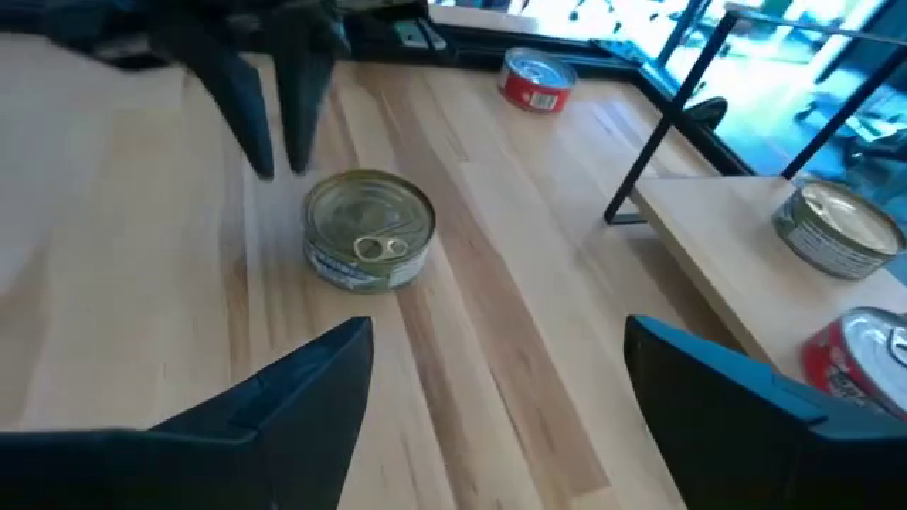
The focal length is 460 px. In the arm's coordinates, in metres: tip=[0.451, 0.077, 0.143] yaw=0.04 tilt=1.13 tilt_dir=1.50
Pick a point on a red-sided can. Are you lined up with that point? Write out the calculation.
Red-sided can: at (536, 82)
Going straight down, the gripper lands: below the picture
Error right in the picture ≈ 0.095 m
Error up in the picture ≈ 0.409 m
Picture right, in the arm's axes = (cos(yaw), sin(yaw)) = (cos(0.04), sin(0.04)) = (0.999, 0.040)
Picture up, in the arm's axes = (-sin(yaw), cos(yaw)) = (-0.040, 0.999)
Move = error right × picture right + error up × picture up = 0.095 × (0.999, 0.040) + 0.409 × (-0.040, 0.999) = (0.079, 0.412) m
New position = tip + move = (0.451, 0.077) + (0.079, 0.412) = (0.530, 0.489) m
Distance to move = √(0.079² + 0.412²) = 0.420 m
Lined up (within 0.02 m)? 0.420 ≥ 0.02, so no
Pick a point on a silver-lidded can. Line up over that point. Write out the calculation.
Silver-lidded can: at (366, 207)
Going straight down, the gripper lands: below the picture
Error right in the picture ≈ -0.049 m
Error up in the picture ≈ 0.168 m
Picture right, in the arm's axes = (cos(yaw), sin(yaw)) = (cos(0.04), sin(0.04)) = (0.999, 0.040)
Picture up, in the arm's axes = (-sin(yaw), cos(yaw)) = (-0.040, 0.999)
Move = error right × picture right + error up × picture up = -0.049 × (0.999, 0.040) + 0.168 × (-0.040, 0.999) = (-0.056, 0.166) m
New position = tip + move = (0.451, 0.077) + (-0.056, 0.166) = (0.395, 0.243) m
Distance to move = √((-0.056)² + 0.166²) = 0.175 m
Lined up already (within 0.02 m)? 0.175 ≥ 0.02, so no
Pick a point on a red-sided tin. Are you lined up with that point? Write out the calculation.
Red-sided tin: at (855, 353)
Going straight down, the gripper lands: below the picture
Error right in the picture ≈ 0.234 m
Error up in the picture ≈ 0.076 m
Picture right, in the arm's axes = (cos(yaw), sin(yaw)) = (cos(0.04), sin(0.04)) = (0.999, 0.040)
Picture up, in the arm's axes = (-sin(yaw), cos(yaw)) = (-0.040, 0.999)
Move = error right × picture right + error up × picture up = 0.234 × (0.999, 0.040) + 0.076 × (-0.040, 0.999) = (0.231, 0.085) m
New position = tip + move = (0.451, 0.077) + (0.231, 0.085) = (0.682, 0.162) m
Distance to move = √(0.231² + 0.085²) = 0.246 m
Lined up (within 0.02 m)? 0.246 ≥ 0.02, so no
